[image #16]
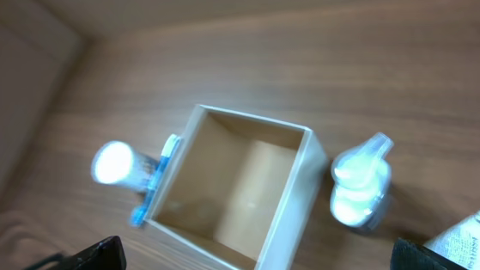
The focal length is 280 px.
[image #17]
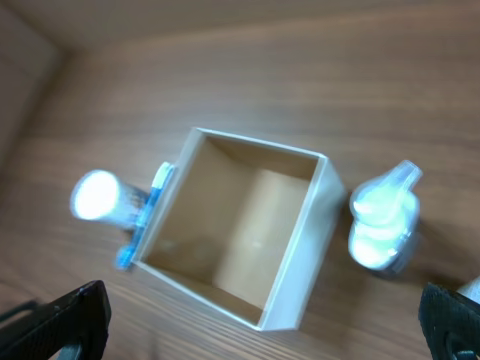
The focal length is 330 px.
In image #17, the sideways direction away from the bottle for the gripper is left.
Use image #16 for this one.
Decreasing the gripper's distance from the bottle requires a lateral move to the right.
